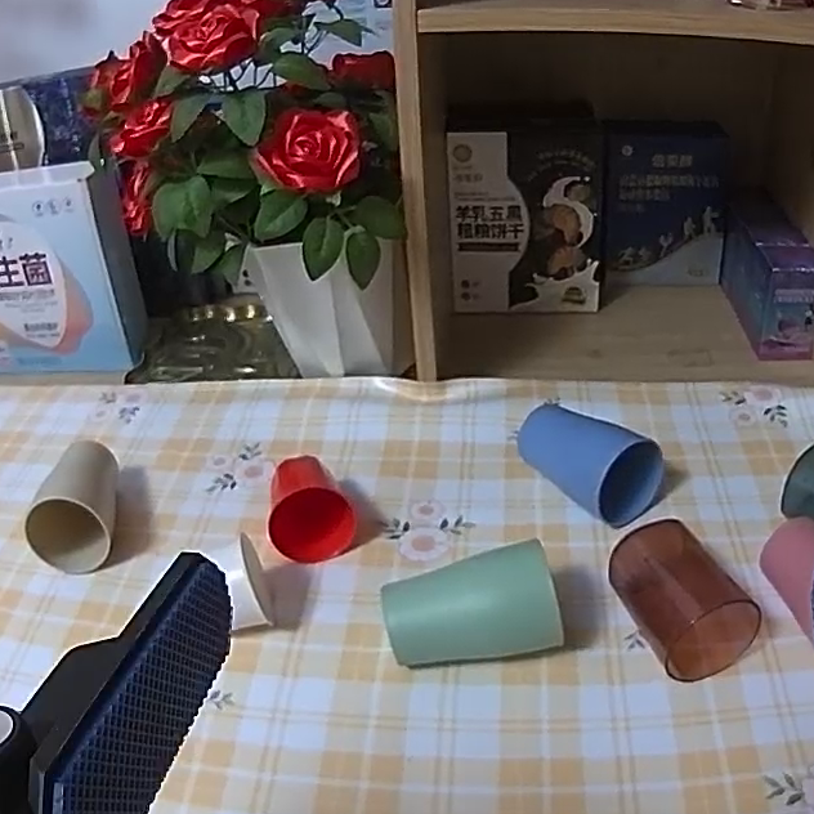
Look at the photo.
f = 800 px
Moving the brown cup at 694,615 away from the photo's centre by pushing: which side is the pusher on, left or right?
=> left
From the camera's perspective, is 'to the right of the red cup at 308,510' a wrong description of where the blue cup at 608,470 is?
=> no
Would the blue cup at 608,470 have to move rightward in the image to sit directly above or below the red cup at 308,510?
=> no
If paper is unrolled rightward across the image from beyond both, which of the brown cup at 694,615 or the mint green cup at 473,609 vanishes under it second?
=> the brown cup
